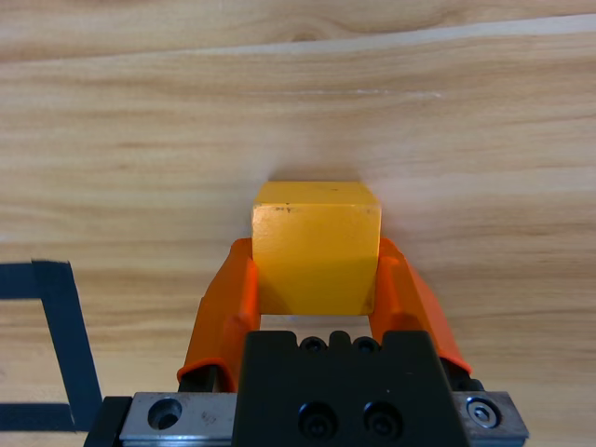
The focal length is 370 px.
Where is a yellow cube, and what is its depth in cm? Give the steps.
Location: (315, 228)
Edge pixels: (252, 248), (378, 248)
Apparent size = 378 - 252 = 126 px
Real size ≈ 4.2 cm
Distance = focal length · real size / apparent size = 370 · 4.2 / 126 = 12.3 cm
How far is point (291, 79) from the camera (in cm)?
14.1
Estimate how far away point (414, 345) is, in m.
0.08
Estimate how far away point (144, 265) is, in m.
0.17
